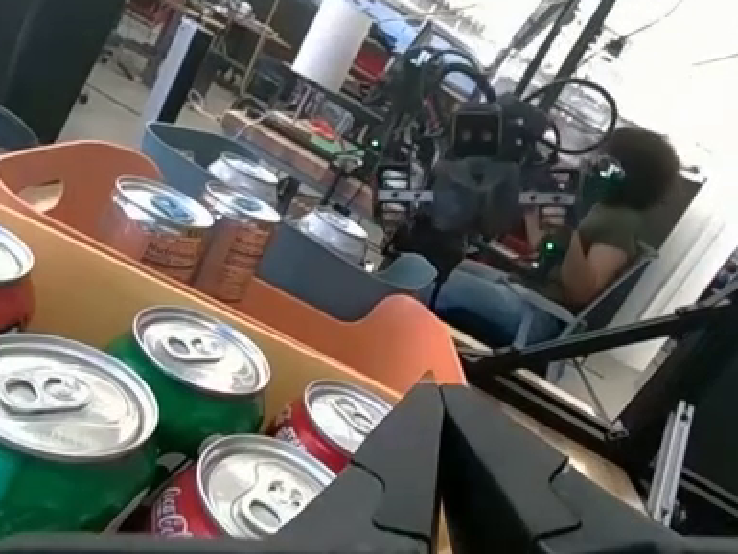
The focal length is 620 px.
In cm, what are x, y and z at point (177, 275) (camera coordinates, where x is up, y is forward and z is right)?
(0.1, 33.0, -10.0)

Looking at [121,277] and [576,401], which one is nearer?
[121,277]

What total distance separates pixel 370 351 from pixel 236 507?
0.338 metres

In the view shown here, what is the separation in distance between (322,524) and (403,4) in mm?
5143

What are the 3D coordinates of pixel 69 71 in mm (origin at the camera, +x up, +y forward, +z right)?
(965, 3009, -1409)

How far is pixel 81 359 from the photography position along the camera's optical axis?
192 mm

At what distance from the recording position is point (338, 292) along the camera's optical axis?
51.8 cm

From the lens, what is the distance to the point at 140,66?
189.65 inches

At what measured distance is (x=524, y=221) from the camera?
55.5 centimetres

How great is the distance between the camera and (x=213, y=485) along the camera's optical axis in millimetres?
173

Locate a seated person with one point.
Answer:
[614, 215]

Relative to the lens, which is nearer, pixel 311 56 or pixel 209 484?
pixel 209 484

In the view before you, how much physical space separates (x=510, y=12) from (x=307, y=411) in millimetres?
4920

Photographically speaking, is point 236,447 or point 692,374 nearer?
point 236,447

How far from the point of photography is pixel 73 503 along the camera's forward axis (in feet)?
0.508

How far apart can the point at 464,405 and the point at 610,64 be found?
528.7 centimetres

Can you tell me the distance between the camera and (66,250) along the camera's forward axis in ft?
0.869

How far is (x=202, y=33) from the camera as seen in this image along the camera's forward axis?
10.645 ft
